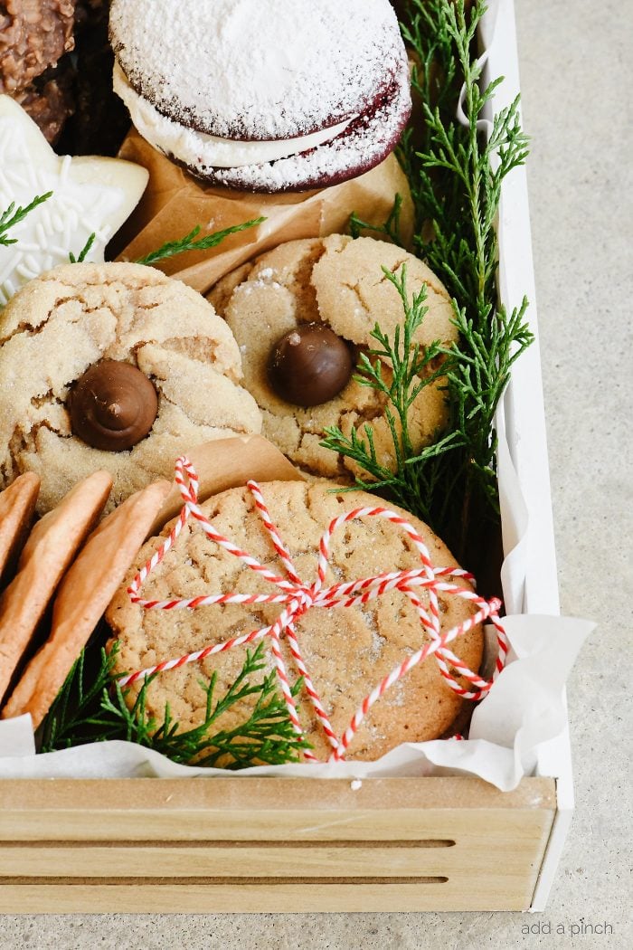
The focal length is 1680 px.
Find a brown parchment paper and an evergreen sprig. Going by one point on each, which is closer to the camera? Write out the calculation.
Brown parchment paper: at (236, 206), depth: about 40.6 cm
Evergreen sprig: at (168, 738), depth: about 34.5 cm
Comparison: 34.5 < 40.6
Closer: evergreen sprig
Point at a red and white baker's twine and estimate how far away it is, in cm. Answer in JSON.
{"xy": [326, 599], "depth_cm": 35.5}
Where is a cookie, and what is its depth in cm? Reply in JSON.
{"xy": [320, 630], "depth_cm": 35.8}
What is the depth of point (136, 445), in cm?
37.9
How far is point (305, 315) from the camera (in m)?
0.405
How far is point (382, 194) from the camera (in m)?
0.420
